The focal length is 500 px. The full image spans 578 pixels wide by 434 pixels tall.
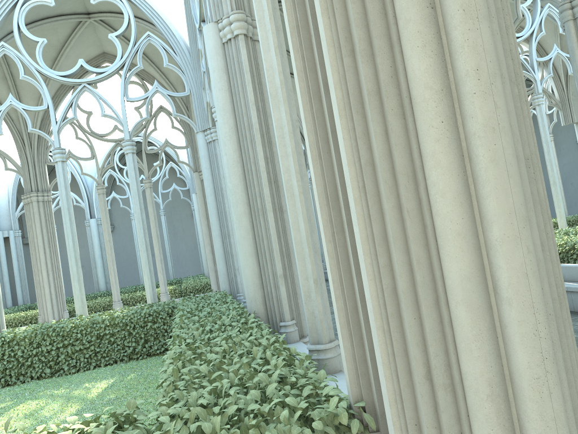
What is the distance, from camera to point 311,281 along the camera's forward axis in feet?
12.2

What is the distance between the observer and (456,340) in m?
1.47

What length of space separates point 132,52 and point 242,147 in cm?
572

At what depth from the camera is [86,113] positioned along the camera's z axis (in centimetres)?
1407

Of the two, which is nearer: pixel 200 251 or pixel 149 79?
pixel 149 79

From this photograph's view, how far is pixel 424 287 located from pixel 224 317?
380 centimetres

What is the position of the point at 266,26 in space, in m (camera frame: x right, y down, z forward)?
(-0.17, -1.46, 3.86)

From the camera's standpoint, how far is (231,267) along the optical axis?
380 inches

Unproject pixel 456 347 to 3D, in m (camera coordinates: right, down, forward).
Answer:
(0.50, 0.39, 1.48)

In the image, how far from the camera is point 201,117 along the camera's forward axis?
32.4 ft

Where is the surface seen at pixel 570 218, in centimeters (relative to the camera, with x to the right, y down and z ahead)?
(972, 7, 1725)

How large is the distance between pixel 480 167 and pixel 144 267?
8.87 m

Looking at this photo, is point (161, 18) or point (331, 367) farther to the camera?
point (161, 18)

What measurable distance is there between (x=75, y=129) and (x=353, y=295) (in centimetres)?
1381

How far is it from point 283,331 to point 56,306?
407 inches

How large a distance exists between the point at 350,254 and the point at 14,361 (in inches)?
311

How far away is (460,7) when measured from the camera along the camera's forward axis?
1.42 meters

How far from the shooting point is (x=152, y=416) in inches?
96.8

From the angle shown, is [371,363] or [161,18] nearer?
[371,363]

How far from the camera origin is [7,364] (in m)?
7.96

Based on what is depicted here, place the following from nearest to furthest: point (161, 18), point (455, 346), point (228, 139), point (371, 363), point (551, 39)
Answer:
point (455, 346)
point (371, 363)
point (228, 139)
point (161, 18)
point (551, 39)

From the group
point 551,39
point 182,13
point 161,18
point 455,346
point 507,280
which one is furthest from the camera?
point 551,39

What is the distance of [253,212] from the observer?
5280mm
